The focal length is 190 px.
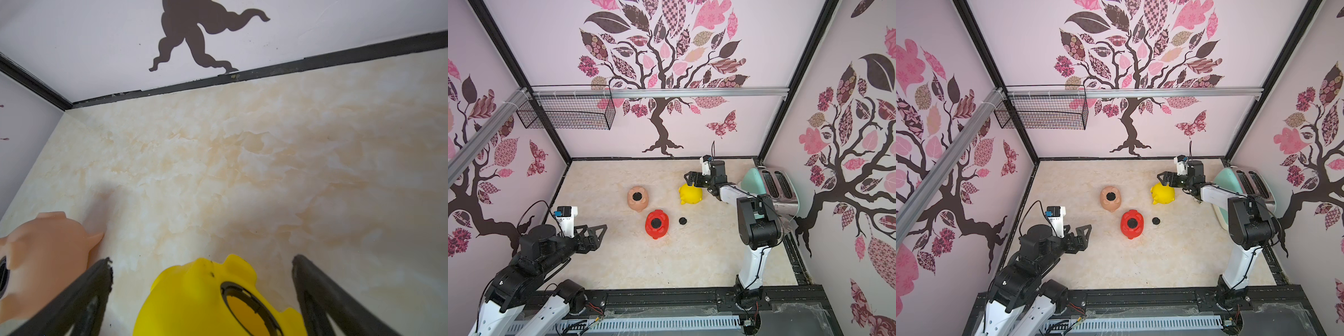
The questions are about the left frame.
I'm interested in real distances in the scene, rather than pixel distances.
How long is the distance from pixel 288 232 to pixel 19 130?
791 mm

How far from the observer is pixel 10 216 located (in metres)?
0.447

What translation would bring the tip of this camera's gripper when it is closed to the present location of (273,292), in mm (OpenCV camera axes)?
(55, 57, 84)

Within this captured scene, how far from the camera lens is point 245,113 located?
0.272 m

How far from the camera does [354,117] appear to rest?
214 millimetres

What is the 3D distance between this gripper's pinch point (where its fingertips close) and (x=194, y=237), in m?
0.138

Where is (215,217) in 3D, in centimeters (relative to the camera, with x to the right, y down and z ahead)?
(-1.1, 5.5, 22.9)

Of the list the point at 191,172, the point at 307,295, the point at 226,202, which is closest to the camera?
the point at 307,295

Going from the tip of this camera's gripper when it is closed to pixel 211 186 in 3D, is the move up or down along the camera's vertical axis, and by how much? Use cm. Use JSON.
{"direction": "up", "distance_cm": 2.6}

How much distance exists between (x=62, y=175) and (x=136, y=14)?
1.239ft

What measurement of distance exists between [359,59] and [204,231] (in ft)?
0.903

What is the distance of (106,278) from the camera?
0.286 feet

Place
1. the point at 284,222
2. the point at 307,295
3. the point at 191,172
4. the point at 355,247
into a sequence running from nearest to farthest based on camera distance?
the point at 307,295
the point at 355,247
the point at 284,222
the point at 191,172

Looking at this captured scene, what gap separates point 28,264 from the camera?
193 mm

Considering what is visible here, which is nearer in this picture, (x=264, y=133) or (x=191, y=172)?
(x=264, y=133)

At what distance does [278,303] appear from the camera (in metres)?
0.176

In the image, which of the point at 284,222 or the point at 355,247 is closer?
the point at 355,247

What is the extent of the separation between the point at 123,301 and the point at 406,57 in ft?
1.357

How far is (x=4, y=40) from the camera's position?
40.6 cm

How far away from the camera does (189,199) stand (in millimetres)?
252

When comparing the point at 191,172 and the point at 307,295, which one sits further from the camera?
the point at 191,172

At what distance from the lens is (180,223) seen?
24.3 centimetres

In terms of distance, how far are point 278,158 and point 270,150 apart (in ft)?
0.041

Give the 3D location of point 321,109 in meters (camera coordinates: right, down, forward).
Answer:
(0.110, -0.063, 0.231)

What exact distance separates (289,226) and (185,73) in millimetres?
324

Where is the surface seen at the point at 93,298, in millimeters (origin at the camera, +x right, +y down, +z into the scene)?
(-57, 53, 77)

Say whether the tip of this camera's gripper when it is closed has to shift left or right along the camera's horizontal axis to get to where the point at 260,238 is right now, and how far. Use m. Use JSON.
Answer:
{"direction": "right", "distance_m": 0.047}
